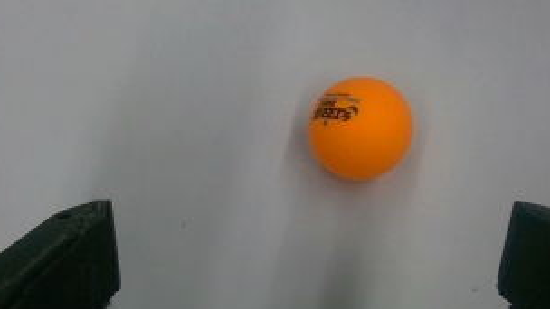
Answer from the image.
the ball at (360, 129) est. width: 3.9 centimetres
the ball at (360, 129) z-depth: 14.0 centimetres
